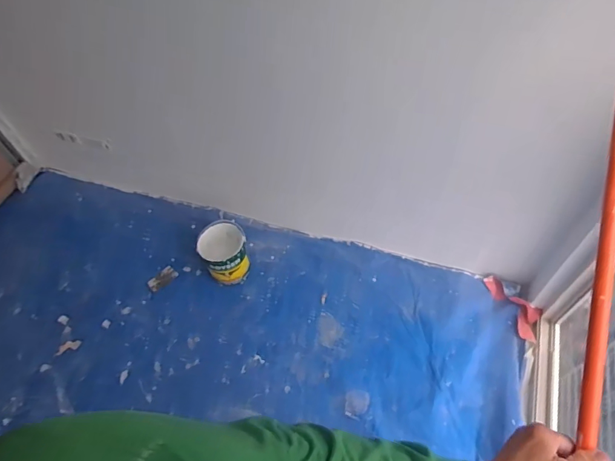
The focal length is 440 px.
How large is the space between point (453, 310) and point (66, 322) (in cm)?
142.4

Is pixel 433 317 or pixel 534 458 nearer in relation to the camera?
pixel 534 458

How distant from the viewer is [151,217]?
194.0cm

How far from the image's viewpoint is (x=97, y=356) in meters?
1.60

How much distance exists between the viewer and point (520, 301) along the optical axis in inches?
59.91

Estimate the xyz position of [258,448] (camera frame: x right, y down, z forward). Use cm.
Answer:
(-4.2, 18.9, 38.2)

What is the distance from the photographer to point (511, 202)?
1.52m

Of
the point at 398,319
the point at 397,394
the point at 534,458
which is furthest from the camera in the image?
the point at 398,319

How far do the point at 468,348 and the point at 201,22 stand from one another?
161.8 centimetres

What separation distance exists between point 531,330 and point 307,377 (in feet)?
2.61

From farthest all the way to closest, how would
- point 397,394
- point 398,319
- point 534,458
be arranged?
point 398,319 → point 397,394 → point 534,458

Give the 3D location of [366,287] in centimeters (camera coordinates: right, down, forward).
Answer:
(23.0, 21.9, 167.3)

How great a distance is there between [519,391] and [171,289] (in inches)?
51.50

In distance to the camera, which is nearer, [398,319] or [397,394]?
[397,394]

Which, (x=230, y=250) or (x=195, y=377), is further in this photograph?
(x=230, y=250)

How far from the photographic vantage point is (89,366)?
157.8cm

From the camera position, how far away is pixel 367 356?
5.048ft

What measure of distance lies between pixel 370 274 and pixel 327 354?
1.148ft

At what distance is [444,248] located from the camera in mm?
1705

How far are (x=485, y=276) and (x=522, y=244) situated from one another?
0.597 ft

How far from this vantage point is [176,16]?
1740 mm

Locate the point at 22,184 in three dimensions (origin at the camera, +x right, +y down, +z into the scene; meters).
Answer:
(-1.223, -0.199, 1.955)

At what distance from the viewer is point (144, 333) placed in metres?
1.65
